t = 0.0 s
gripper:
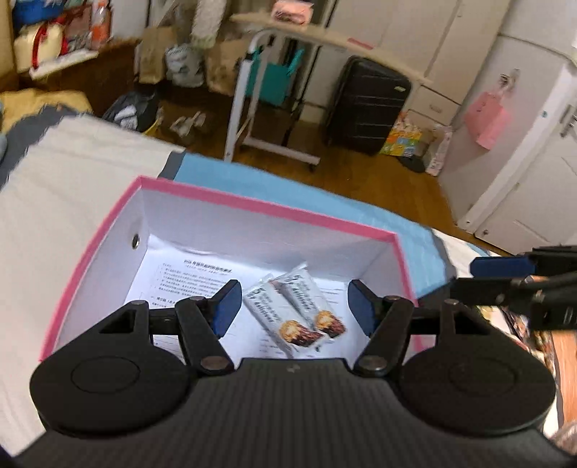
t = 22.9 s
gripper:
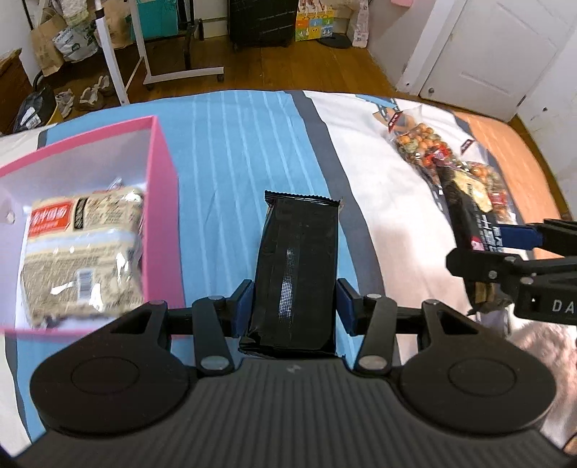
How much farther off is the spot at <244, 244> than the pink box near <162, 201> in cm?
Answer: 6.7
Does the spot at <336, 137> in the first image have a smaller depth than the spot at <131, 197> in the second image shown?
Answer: Nope.
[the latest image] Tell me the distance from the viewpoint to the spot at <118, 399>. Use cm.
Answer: 4.0
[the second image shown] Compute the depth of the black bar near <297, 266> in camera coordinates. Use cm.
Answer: 15.5
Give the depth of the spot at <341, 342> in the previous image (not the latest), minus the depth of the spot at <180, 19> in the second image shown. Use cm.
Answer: -75.9
